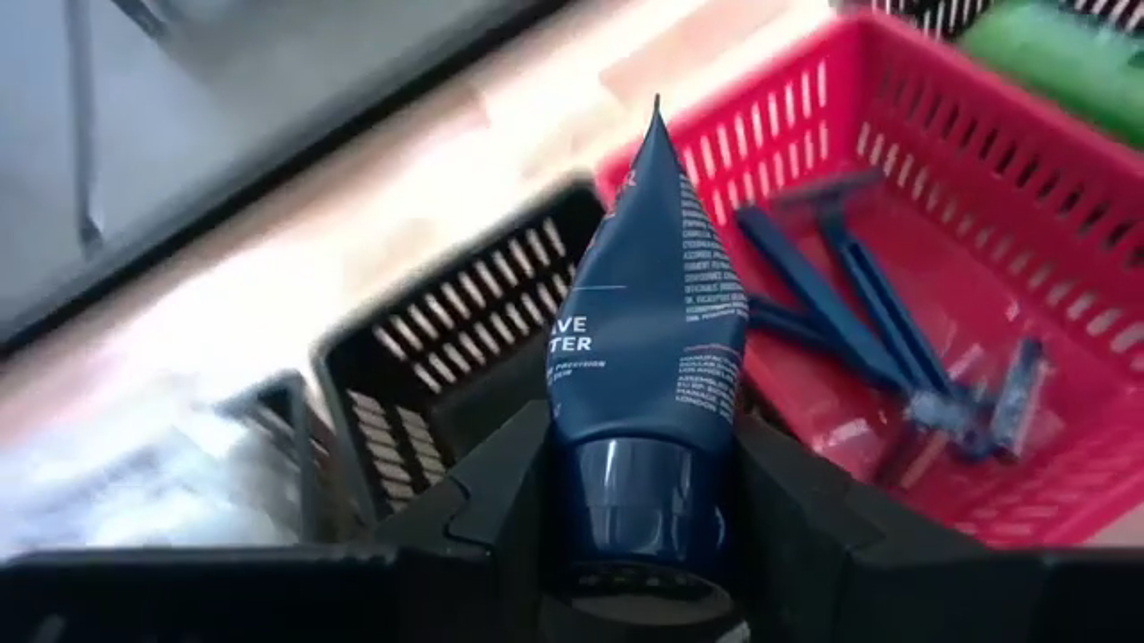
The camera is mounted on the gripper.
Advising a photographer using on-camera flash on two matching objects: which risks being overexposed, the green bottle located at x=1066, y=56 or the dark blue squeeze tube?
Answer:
the dark blue squeeze tube
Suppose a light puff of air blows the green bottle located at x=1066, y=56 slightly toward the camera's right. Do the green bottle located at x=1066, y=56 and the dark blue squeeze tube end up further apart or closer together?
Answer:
further apart
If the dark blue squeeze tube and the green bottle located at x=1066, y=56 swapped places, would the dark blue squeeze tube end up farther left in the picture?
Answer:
no
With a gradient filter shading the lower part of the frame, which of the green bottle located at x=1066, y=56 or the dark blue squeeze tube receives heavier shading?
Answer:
the dark blue squeeze tube
